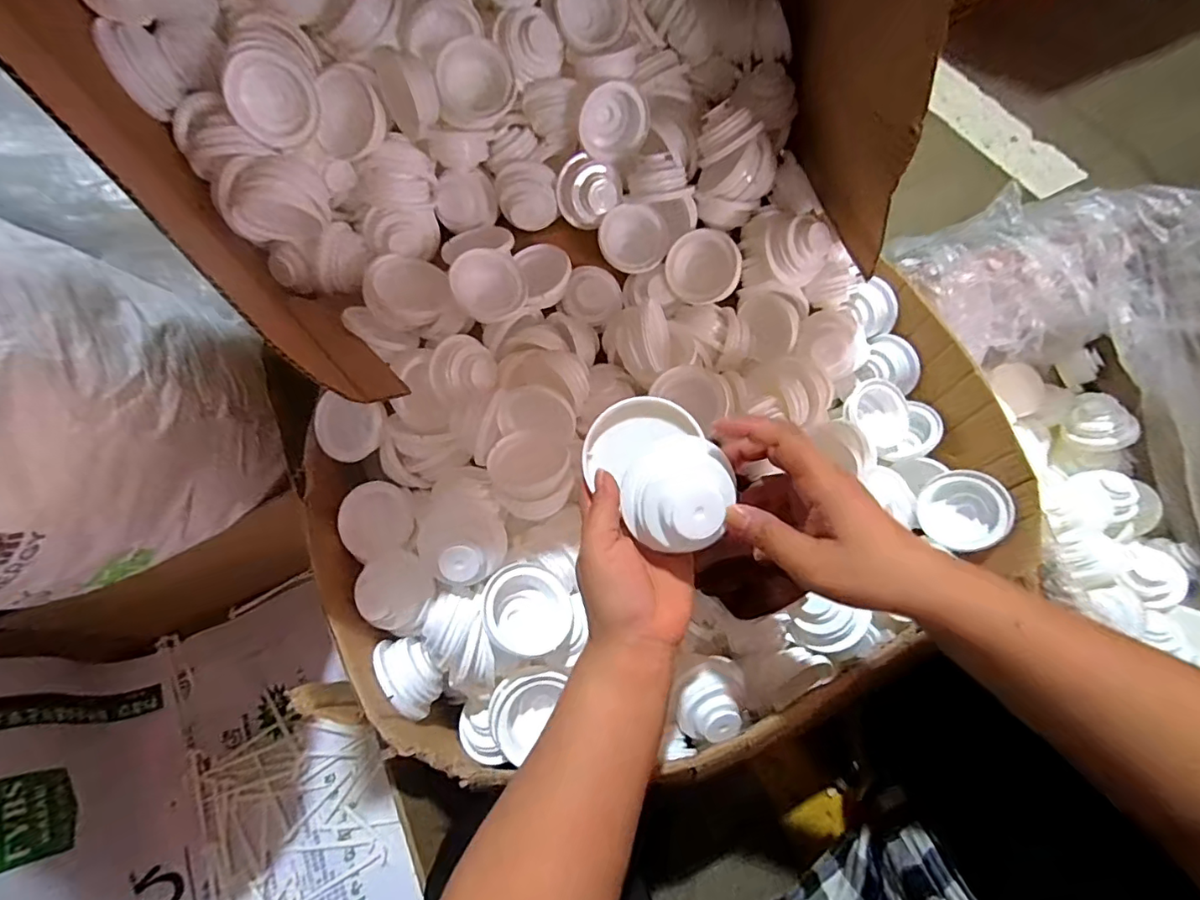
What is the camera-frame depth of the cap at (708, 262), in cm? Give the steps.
Opposite edges: (664, 266), (742, 266)
Physical size across the line of sight ≈ 8.2 cm
Size in pixels = 742 − 664 = 78 px
Focal length ≈ 530 px
Distance from the camera = focal length × physical size ÷ size in pixels = 530 × 8.2 ÷ 78 = 55.7 cm
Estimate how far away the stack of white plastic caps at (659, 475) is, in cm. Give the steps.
Opposite edges: (601, 412), (721, 537)
Physical size across the line of sight ≈ 10.9 cm
Size in pixels = √((721 − 601)² + (537 − 412)²) = 173 px
Distance from the camera = focal length × physical size ÷ size in pixels = 530 × 10.9 ÷ 173 = 33.4 cm
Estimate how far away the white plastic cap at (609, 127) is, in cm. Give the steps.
Opposite edges: (612, 80), (612, 164)
Physical size across the line of sight ≈ 8.9 cm
Size in pixels = 164 − 80 = 84 px
Distance from the camera = focal length × physical size ÷ size in pixels = 530 × 8.9 ÷ 84 = 56.2 cm
